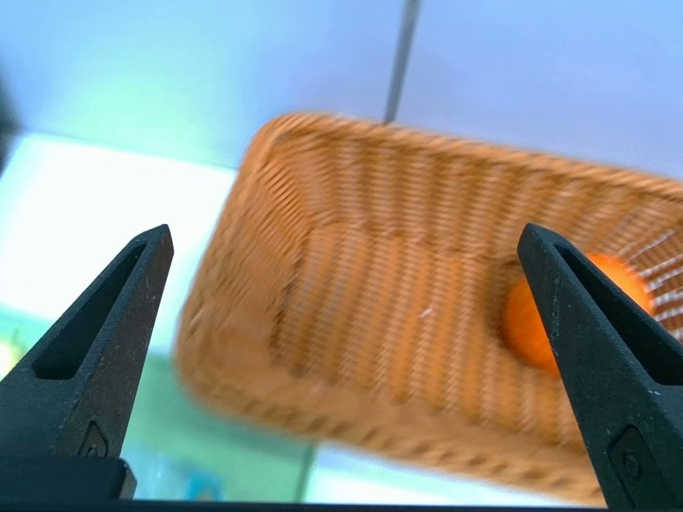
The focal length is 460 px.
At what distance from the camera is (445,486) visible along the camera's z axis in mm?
296

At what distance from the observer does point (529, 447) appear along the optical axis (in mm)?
281

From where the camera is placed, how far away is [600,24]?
24.1 cm

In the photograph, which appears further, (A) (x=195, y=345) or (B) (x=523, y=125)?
(B) (x=523, y=125)

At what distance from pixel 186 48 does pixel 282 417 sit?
0.24 metres

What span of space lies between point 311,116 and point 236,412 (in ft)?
0.64

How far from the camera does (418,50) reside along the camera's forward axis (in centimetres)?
26.9

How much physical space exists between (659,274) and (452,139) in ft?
0.53

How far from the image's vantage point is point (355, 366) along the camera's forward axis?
314 mm

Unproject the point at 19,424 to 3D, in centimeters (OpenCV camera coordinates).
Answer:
(-4.8, 2.5, 6.4)

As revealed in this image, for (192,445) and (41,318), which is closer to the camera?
(192,445)

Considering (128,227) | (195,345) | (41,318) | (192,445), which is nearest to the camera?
(195,345)

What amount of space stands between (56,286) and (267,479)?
0.726 ft

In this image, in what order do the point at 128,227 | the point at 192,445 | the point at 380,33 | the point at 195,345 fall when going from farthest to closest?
the point at 128,227, the point at 192,445, the point at 380,33, the point at 195,345

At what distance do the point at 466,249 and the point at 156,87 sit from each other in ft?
0.87

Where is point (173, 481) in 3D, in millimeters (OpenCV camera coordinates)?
(-106, 142, 281)

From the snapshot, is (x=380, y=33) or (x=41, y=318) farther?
(x=41, y=318)

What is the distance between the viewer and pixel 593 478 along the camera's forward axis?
0.716 ft

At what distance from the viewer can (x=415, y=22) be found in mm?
254

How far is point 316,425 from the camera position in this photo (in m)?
0.23

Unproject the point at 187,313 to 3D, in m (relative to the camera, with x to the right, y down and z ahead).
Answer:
(-0.084, 0.031, 0.244)

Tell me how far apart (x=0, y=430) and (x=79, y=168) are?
1.342 ft

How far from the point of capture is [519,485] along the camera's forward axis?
220 mm
